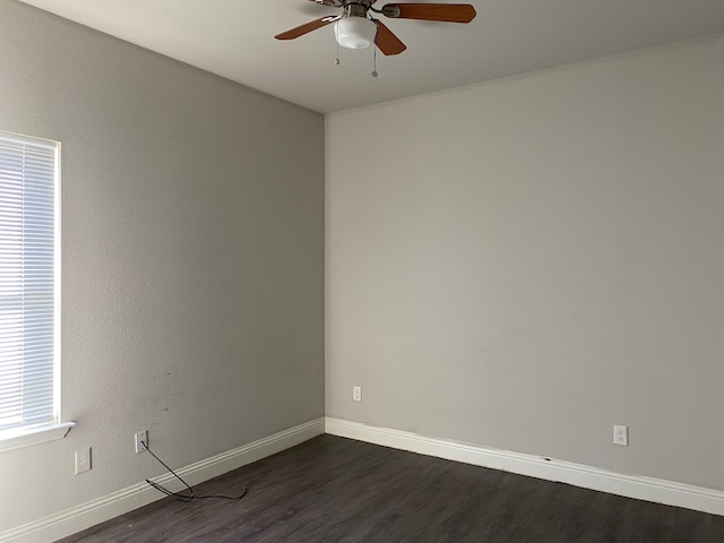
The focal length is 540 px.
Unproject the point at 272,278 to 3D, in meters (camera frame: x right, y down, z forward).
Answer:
(-0.67, 0.05, 4.00)

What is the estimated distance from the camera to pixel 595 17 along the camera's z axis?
276 centimetres

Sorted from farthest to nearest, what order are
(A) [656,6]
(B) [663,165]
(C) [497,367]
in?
(C) [497,367] > (B) [663,165] > (A) [656,6]

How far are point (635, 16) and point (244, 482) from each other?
11.5ft

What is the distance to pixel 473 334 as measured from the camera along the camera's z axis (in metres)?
3.79

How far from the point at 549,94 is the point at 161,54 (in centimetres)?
246

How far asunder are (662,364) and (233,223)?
9.34 feet

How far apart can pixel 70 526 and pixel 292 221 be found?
7.96 ft

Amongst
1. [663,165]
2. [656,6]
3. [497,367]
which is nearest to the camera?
[656,6]

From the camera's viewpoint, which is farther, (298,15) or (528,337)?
(528,337)

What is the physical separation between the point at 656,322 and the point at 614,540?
124 centimetres

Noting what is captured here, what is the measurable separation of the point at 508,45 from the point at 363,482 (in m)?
2.83

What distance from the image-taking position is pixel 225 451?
3.63 meters

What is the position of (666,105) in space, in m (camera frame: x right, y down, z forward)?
(1.78, -0.97, 3.13)

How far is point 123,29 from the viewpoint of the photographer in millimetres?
2898

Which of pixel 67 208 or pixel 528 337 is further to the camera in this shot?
pixel 528 337

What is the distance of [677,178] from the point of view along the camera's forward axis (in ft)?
10.2

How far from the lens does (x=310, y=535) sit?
2.79m

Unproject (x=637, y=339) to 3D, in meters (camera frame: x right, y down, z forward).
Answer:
(1.66, 0.41, 3.22)

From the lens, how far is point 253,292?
385cm

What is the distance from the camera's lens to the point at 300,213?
4.27 meters

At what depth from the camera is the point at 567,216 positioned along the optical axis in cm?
345

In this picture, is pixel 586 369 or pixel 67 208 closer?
pixel 67 208
